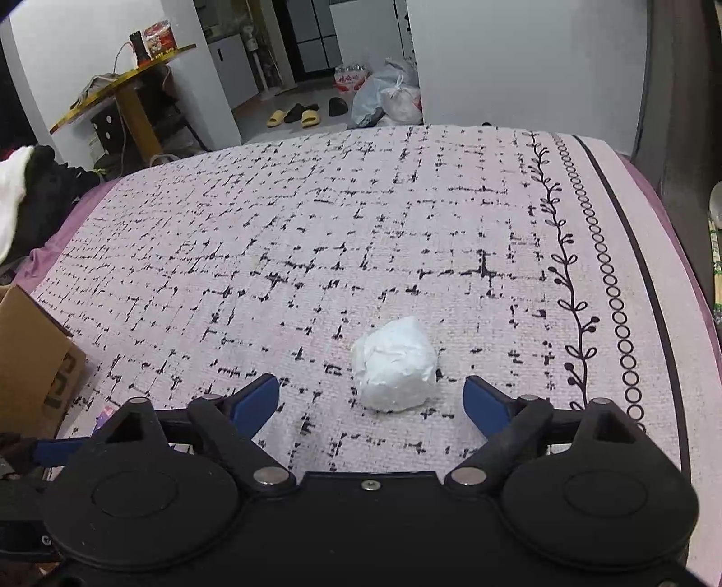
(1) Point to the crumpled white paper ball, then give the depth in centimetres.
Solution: column 392, row 365, 16 centimeters
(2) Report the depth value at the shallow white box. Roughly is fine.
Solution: This image doesn't seem to have a shallow white box in it.
